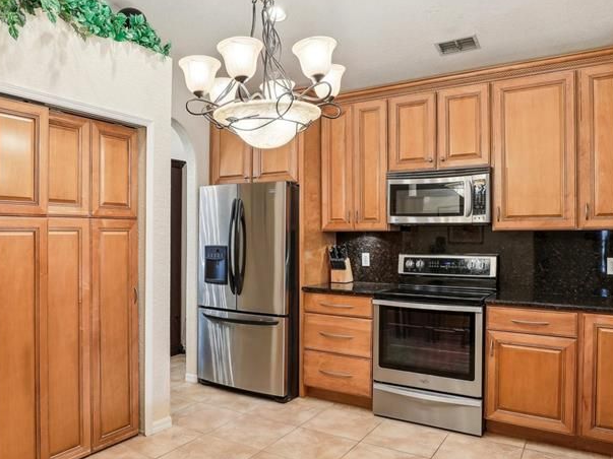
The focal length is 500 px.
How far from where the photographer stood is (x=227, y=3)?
321 cm

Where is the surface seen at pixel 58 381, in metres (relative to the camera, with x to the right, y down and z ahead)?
(-1.34, 0.82, 2.61)

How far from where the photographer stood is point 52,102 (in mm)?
2530

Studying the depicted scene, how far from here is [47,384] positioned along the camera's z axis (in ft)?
8.26

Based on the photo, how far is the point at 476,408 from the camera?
331cm

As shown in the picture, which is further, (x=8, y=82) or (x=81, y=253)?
(x=81, y=253)

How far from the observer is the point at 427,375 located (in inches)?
137

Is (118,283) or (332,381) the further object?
(332,381)

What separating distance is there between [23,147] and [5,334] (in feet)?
3.00

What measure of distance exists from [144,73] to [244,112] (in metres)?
1.29

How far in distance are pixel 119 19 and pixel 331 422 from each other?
2.91 meters

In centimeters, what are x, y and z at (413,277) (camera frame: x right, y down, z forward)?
(84, 39, 410)

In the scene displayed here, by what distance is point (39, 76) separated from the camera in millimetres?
2459

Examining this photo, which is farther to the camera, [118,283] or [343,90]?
[343,90]

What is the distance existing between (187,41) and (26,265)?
6.83ft

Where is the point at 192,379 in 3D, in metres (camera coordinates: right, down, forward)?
(-1.01, 1.32, 4.35)

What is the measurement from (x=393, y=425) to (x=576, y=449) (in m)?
1.08

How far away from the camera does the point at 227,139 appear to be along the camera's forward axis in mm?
4351

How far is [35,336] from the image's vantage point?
244 cm

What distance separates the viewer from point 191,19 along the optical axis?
3.39 meters

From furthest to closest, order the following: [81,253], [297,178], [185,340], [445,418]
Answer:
[185,340] > [297,178] > [445,418] > [81,253]

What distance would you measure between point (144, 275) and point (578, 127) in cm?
293

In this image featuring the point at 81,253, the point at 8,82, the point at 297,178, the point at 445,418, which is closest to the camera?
the point at 8,82
